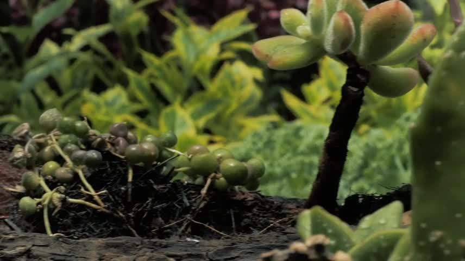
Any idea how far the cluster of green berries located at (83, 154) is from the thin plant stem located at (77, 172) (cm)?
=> The distance is about 0.6 centimeters.
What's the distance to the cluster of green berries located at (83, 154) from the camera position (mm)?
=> Depth: 226 millimeters.
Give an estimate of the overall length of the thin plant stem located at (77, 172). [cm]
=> It comes to about 2.3 centimeters.
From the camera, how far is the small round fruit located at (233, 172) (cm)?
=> The small round fruit located at (233, 172) sits about 22.6 centimeters away.
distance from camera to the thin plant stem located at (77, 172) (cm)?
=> Around 22.9 centimeters.
